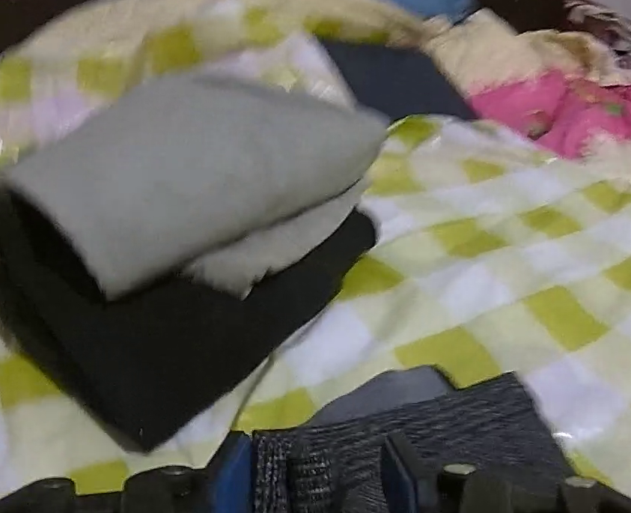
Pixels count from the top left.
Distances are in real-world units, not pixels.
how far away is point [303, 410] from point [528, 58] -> about 80.5 centimeters
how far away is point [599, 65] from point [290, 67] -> about 85.7 centimeters
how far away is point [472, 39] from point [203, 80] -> about 58.5 centimeters
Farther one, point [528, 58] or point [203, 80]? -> point [528, 58]
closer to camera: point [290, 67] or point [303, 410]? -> point [303, 410]
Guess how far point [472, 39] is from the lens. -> about 84.8 centimeters
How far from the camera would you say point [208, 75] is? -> about 43.7 centimeters
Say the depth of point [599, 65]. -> about 108.4 centimeters
